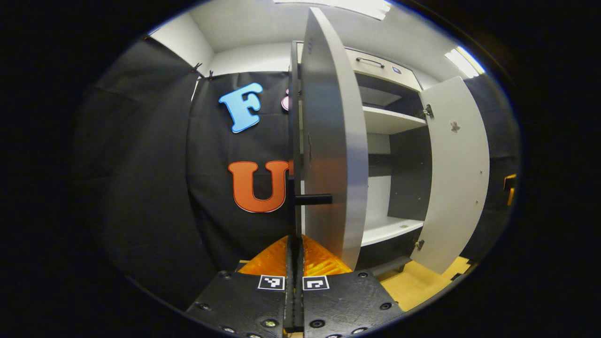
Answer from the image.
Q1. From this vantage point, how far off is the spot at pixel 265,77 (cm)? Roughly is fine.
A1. approx. 76 centimetres

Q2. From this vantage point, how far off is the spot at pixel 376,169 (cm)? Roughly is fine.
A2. approx. 64 centimetres

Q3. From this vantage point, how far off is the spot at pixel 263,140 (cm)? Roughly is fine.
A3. approx. 76 centimetres

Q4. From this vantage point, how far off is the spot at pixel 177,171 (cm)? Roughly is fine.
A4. approx. 56 centimetres

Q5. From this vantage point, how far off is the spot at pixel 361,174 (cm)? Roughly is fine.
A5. approx. 10 centimetres

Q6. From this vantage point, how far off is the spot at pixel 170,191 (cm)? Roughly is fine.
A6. approx. 50 centimetres

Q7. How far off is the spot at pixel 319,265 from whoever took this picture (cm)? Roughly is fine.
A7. approx. 8 centimetres

